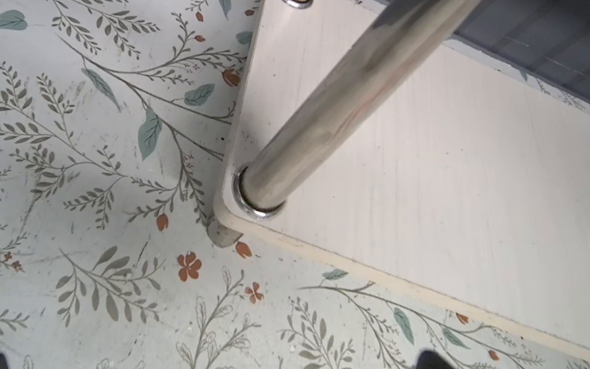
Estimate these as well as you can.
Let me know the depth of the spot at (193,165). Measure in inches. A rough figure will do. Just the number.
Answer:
11
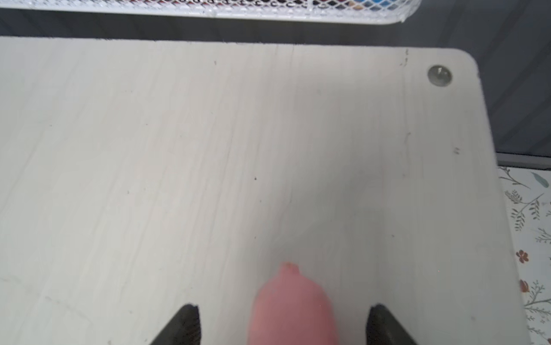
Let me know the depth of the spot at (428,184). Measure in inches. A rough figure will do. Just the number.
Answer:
5
